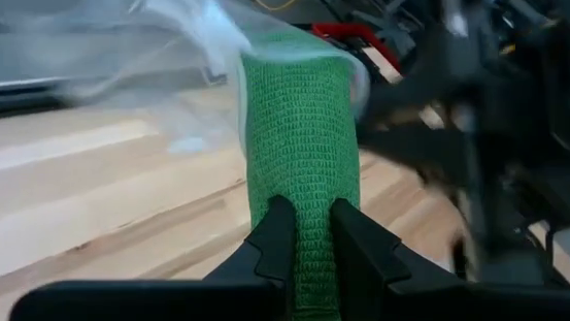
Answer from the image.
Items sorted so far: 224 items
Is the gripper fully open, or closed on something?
Closed on something
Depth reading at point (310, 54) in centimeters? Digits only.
12.1
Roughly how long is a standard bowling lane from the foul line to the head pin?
About 18 metres (60 feet)
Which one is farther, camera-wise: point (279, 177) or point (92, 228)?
point (92, 228)
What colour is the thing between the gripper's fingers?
Green
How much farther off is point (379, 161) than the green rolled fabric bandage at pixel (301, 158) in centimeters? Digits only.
40.6
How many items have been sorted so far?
224 items
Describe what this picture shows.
A black gripper holds a textured green item with clear plastic by its top, above a light wooden surface with blurry dark equipment to the right.
